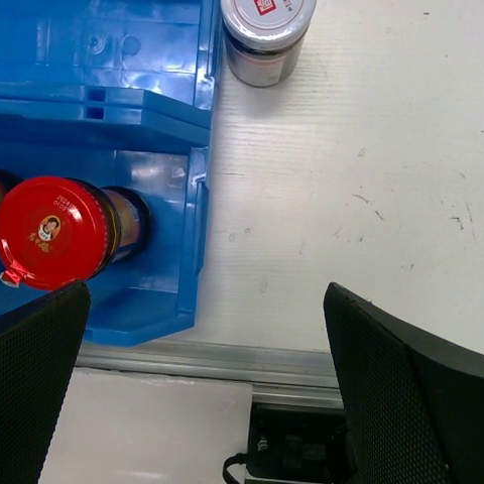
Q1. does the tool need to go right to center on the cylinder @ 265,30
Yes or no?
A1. Yes

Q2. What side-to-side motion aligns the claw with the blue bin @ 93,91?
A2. Left by 7.4 cm

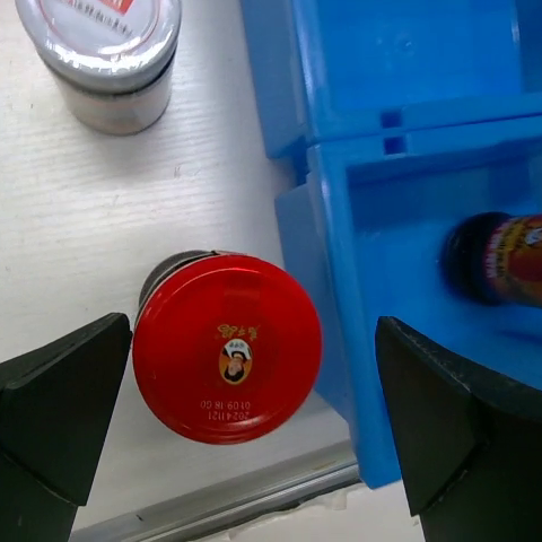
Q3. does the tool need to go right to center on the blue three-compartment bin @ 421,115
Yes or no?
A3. Yes

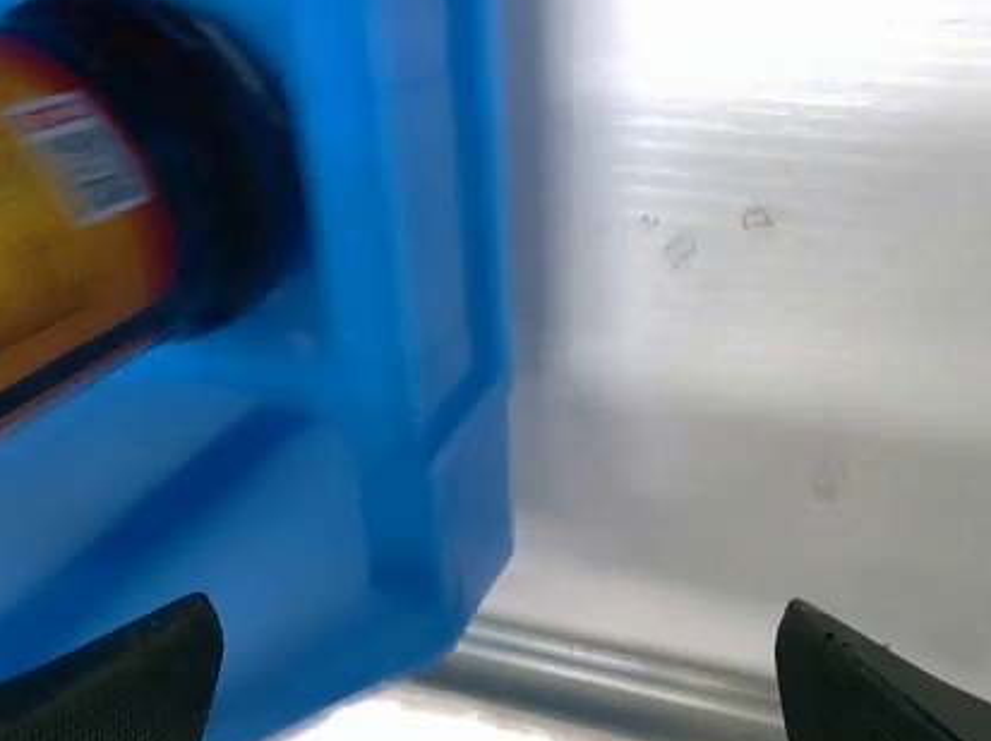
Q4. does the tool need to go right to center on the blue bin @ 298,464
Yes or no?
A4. No

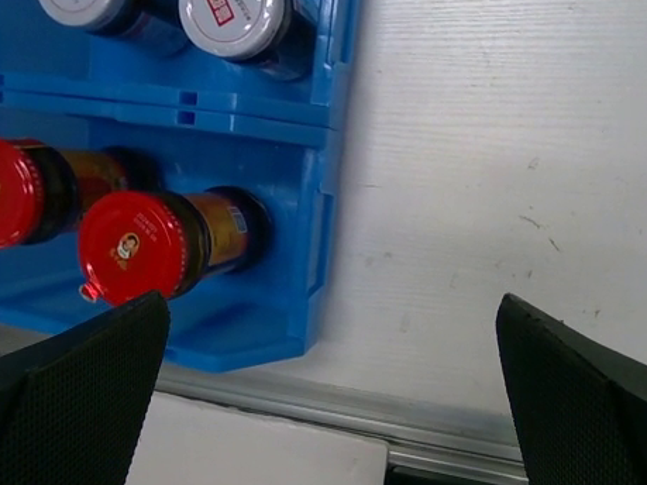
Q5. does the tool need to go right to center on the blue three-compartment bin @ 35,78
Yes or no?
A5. No

